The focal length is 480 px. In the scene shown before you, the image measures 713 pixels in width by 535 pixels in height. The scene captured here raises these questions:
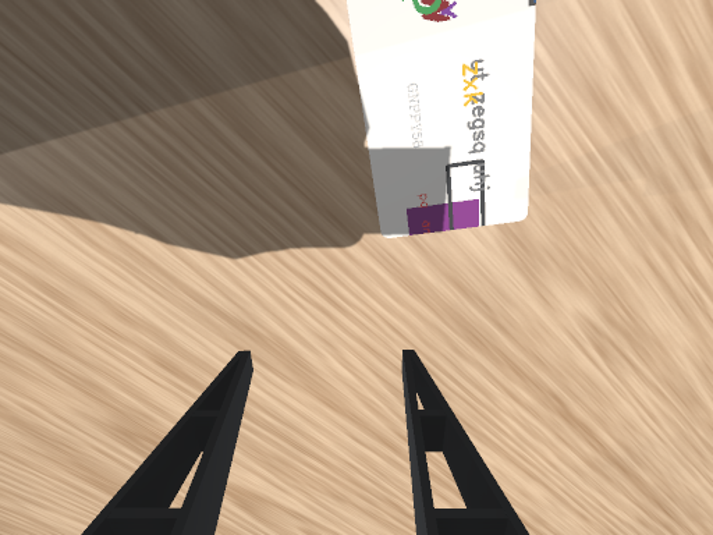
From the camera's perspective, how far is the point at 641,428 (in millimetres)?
238

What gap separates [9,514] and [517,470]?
0.301 metres

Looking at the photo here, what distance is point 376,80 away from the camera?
0.150 metres

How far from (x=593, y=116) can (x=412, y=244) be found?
0.074 metres

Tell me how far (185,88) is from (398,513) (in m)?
0.252

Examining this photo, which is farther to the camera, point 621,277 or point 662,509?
point 662,509

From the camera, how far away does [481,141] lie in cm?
16.0

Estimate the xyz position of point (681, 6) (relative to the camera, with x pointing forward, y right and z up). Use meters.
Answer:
(0.139, 0.094, 0.076)

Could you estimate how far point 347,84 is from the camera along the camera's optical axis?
5.98 inches

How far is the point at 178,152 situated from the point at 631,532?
327 mm

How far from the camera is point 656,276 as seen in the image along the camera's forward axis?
18.9 cm

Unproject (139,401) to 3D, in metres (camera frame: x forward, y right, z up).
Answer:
(0.233, -0.106, -0.066)

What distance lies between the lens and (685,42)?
0.472 feet

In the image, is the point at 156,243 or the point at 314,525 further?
the point at 314,525

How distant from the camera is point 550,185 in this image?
0.169m

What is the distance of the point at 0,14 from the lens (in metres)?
0.143

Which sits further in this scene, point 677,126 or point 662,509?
point 662,509

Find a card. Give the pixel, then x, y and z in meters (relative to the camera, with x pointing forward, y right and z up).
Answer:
[446, 109], at (0.155, 0.029, 0.051)
